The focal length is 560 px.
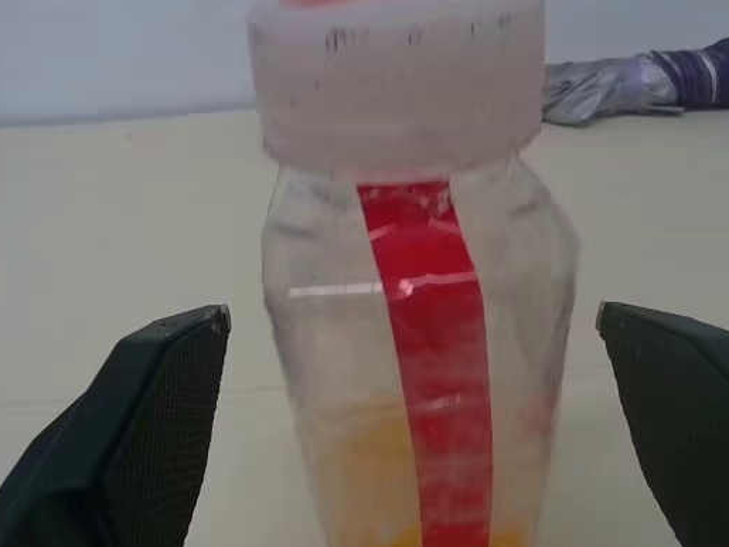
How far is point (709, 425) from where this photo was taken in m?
0.071

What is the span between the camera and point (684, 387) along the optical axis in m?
0.077

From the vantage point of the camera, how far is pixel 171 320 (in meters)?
0.091

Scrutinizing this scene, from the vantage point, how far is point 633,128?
1.441 ft

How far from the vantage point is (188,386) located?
80 mm

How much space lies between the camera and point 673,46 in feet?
1.738

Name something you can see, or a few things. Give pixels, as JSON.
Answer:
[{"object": "bottle", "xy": [412, 345]}]

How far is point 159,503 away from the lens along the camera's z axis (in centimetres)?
6.8

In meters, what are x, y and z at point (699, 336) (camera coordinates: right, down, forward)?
(0.046, 0.009, 0.076)

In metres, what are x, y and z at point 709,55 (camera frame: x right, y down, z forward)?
(0.274, -0.173, 0.438)

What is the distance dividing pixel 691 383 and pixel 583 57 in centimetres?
52.9

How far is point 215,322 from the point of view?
9.7cm
